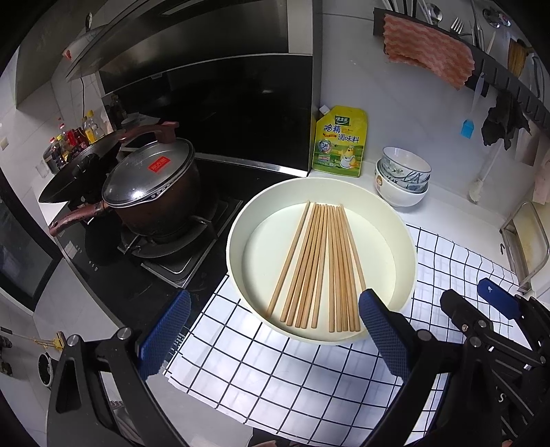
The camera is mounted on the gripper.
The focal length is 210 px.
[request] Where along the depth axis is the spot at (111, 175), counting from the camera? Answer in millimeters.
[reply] Roughly 301 millimeters from the viewpoint.
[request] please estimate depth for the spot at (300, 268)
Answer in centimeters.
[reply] Estimated at 32.8 centimeters.
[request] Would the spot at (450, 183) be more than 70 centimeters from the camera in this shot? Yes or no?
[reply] No.
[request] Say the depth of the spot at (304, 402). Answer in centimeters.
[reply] 21.7 centimeters.
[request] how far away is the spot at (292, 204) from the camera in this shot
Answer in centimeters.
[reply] It's 40.7 centimeters away.
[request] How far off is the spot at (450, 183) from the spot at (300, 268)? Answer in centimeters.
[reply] About 47.2 centimeters apart.
